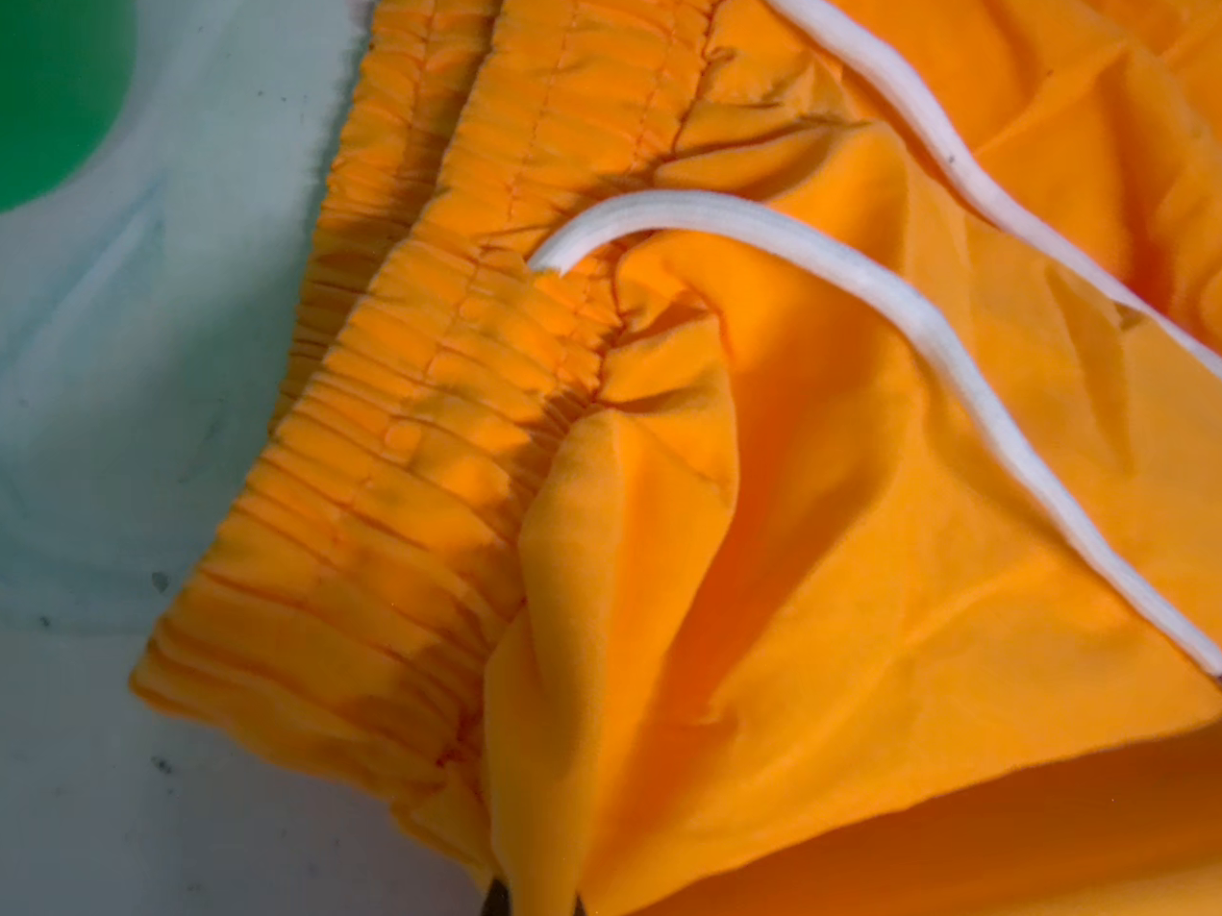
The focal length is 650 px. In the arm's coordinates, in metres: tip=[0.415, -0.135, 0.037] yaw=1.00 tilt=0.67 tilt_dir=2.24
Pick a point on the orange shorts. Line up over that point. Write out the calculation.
Orange shorts: at (632, 581)
Going straight down, the gripper lands at: (484, 836)
Offset right in the picture: about 0.022 m
Offset up in the picture: about 0.043 m
Picture right, in the arm's axes = (cos(yaw), sin(yaw)) = (cos(1.00), sin(1.00)) = (0.540, 0.841)
Picture up, in the arm's axes = (-sin(yaw), cos(yaw)) = (-0.841, 0.540)
Move = offset right * picture right + offset up * picture up = 0.022 * (0.540, 0.841) + 0.043 * (-0.841, 0.540) = (-0.024, 0.042) m
New position = tip + move = (0.415, -0.135) + (-0.024, 0.042) = (0.391, -0.093) m
Length of the move = sqrt((-0.024)^2 + 0.042^2) = 0.048 m
Lined up to begin with (within 0.02 m)? 0.048 >= 0.02, so no
